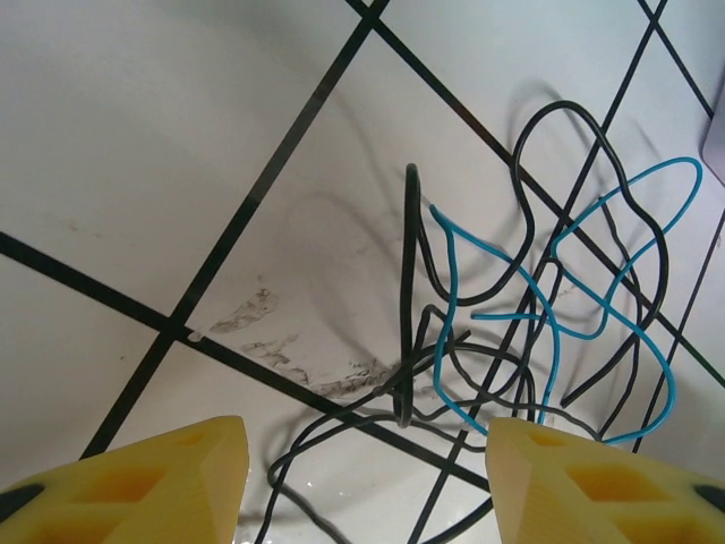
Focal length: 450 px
Judging by eye, the spot at pixel column 668, row 353 is 0.208 m from the camera.
The spot at pixel column 305, row 23 has a depth from the camera of 0.118 m.
The spot at pixel column 593, row 371 sits 0.182 m from the camera.
